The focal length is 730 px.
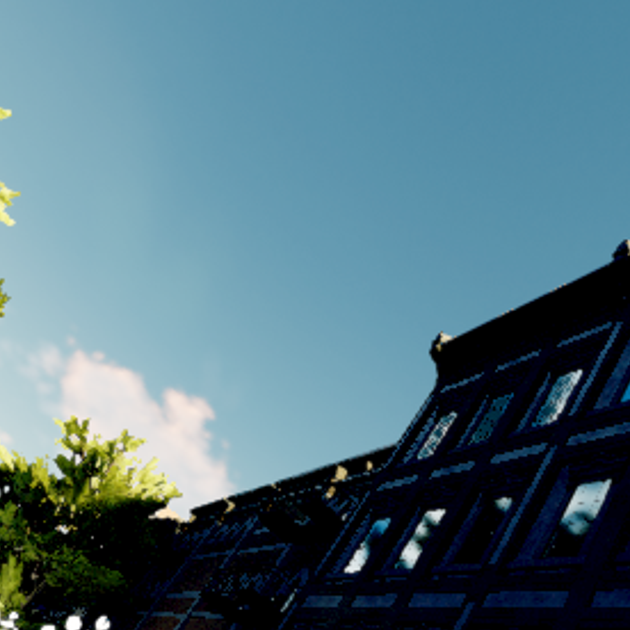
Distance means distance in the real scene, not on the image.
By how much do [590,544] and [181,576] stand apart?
19.0 m

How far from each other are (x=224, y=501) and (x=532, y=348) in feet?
51.8

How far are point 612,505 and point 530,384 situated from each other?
4.68 meters

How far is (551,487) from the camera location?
10852 millimetres

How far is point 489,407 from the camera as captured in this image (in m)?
14.8

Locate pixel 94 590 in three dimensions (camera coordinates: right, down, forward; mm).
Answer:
(-7006, 8810, 21517)

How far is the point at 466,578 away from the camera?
10.2 metres

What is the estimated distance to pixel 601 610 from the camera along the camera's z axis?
783 cm

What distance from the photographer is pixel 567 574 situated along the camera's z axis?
8733 millimetres

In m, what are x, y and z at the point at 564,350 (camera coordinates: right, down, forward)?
(4.56, 0.83, 13.93)

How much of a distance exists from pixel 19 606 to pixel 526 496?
16.1m

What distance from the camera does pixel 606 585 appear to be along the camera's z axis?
26.8 feet

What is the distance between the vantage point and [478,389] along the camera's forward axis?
1541 cm

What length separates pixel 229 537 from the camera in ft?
81.1

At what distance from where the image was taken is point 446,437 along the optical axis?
14658 millimetres

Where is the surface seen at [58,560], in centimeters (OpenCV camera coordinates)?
(-750, 722, 1984)
